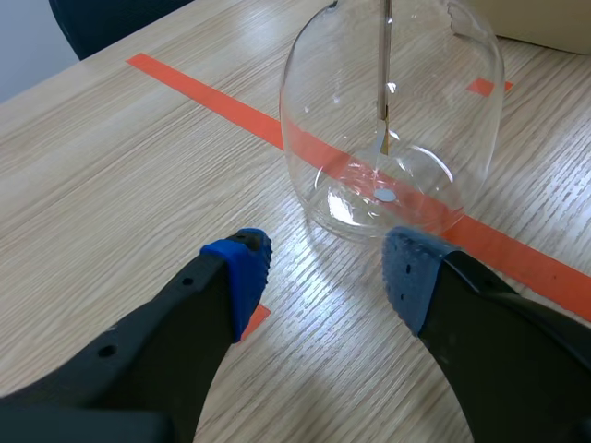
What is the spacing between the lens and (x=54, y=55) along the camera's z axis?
0.994 meters

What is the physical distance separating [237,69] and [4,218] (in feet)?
0.698

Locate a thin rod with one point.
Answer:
(385, 55)

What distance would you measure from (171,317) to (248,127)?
20.0cm

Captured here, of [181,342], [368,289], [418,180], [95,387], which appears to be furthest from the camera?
[418,180]

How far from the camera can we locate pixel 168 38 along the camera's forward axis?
39.0cm

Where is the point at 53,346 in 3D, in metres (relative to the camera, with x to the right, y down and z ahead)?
(-0.122, 0.059, 0.179)

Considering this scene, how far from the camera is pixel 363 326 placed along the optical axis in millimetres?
155

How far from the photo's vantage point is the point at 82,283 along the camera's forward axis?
0.200m

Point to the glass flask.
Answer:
(434, 111)

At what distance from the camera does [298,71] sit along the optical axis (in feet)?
0.458

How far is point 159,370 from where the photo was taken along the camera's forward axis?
0.079m

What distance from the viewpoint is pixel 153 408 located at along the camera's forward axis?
77mm

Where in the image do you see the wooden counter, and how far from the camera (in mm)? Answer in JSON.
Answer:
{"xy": [112, 176], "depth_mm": 256}

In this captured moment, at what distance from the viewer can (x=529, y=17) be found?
0.811 ft

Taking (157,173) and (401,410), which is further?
(157,173)

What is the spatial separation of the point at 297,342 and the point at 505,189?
13.0 cm

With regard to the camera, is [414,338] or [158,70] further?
[158,70]

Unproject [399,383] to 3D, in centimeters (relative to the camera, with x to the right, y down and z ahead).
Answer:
(3.9, 6.0, 13.9)

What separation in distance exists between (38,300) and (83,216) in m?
0.060
